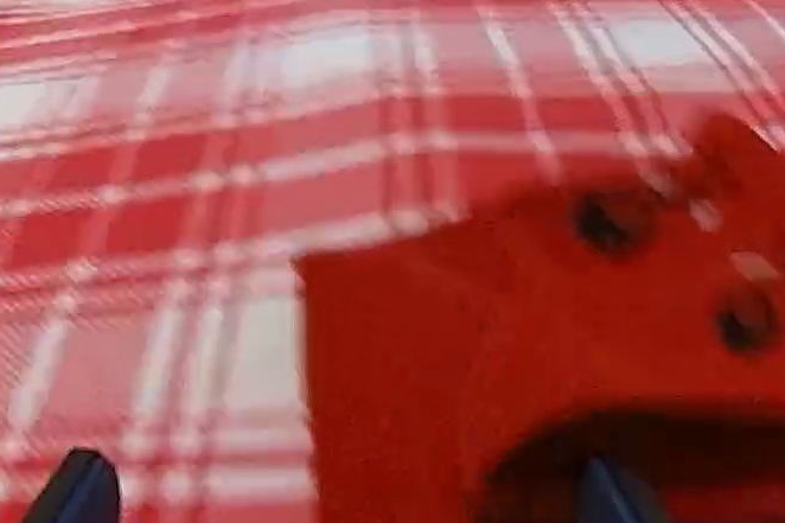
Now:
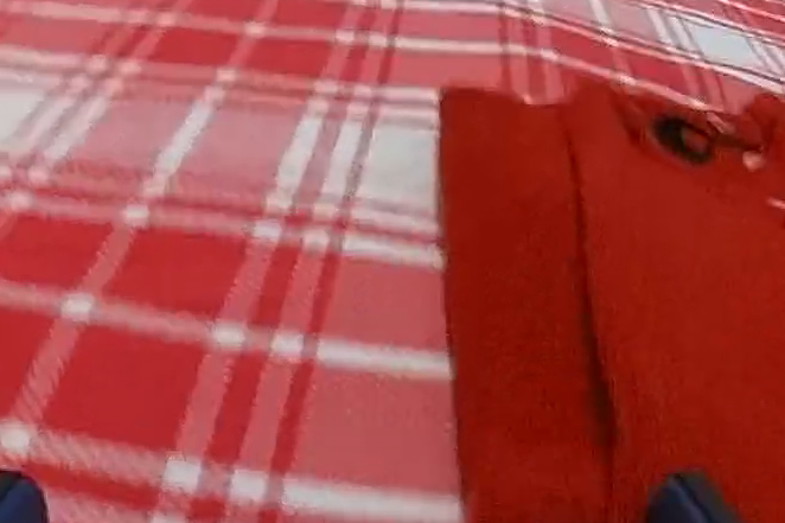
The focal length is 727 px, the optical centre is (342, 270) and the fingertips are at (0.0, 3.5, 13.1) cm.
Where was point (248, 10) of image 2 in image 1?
[104, 170]
